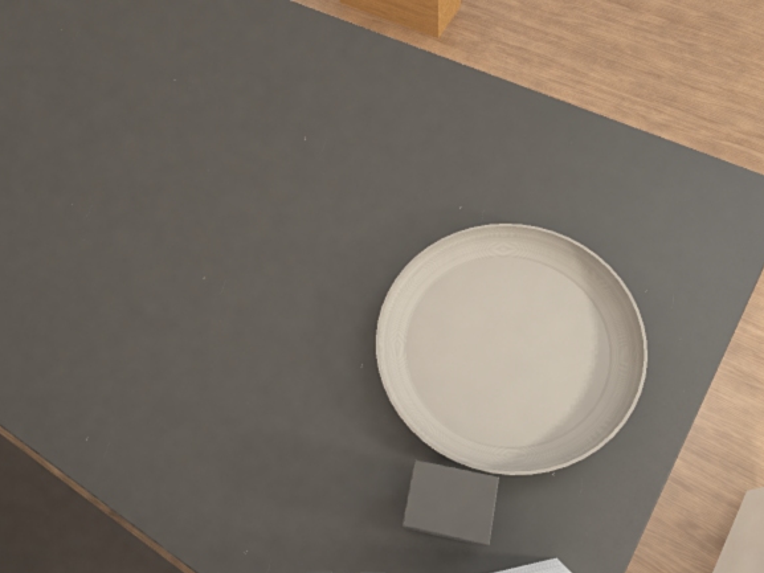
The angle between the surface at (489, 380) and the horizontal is 0°.
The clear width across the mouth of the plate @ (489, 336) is 8 inches.
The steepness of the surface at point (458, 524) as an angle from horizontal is 0°.
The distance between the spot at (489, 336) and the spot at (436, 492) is 6 inches.
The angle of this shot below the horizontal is 66°.
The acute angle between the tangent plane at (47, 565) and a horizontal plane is 90°.
